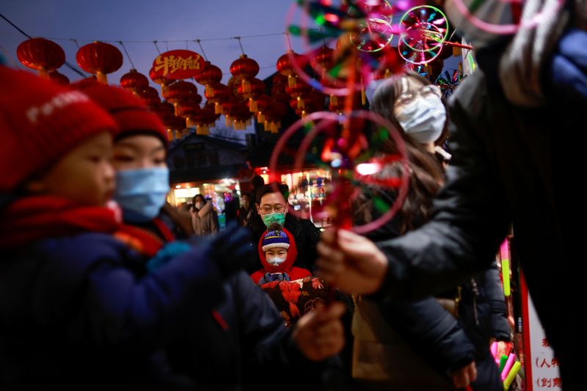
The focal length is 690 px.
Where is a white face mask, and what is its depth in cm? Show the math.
Pixel: (422, 118)
Edge pixels: (394, 111), (444, 122)
Apparent size = sqrt((444 - 394)**2 + (122 - 111)**2) = 51 px
Physical size ~ 13.5 cm
Distance from the camera = focal length * physical size / apparent size = 690 * 13.5 / 51 = 182.6 cm
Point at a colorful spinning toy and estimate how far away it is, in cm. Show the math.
Pixel: (350, 163)
Edge pixels: (297, 121), (400, 206)
Apparent size = sqrt((400 - 297)**2 + (206 - 121)**2) = 134 px
Physical size ~ 21.9 cm
Distance from the camera = focal length * physical size / apparent size = 690 * 21.9 / 134 = 112.8 cm
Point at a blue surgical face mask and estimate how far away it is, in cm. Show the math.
Pixel: (141, 193)
Edge pixels: (123, 216), (162, 168)
Apparent size = sqrt((162 - 123)**2 + (216 - 168)**2) = 62 px
Physical size ~ 10.7 cm
Distance from the camera = focal length * physical size / apparent size = 690 * 10.7 / 62 = 119.1 cm
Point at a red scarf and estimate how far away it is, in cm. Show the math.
Pixel: (144, 237)
Edge pixels: (114, 235), (174, 238)
Apparent size = sqrt((174 - 114)**2 + (238 - 235)**2) = 60 px
Physical size ~ 10.1 cm
Distance from the camera = focal length * physical size / apparent size = 690 * 10.1 / 60 = 116.2 cm
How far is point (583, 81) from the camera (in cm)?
102.9
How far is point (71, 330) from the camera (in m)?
1.003
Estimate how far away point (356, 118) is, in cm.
108.0
